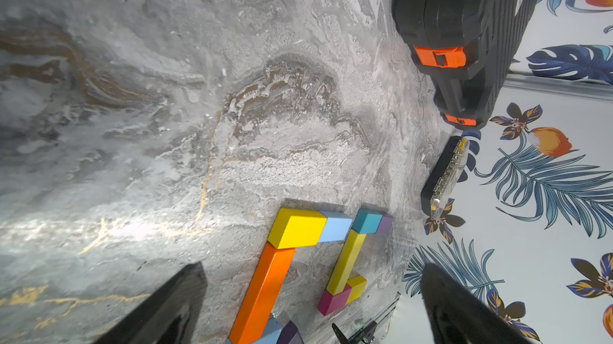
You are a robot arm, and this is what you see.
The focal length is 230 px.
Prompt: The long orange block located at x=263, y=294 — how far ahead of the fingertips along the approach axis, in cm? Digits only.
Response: 6.6

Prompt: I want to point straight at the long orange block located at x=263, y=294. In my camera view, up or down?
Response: down

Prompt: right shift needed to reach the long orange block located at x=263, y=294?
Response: no

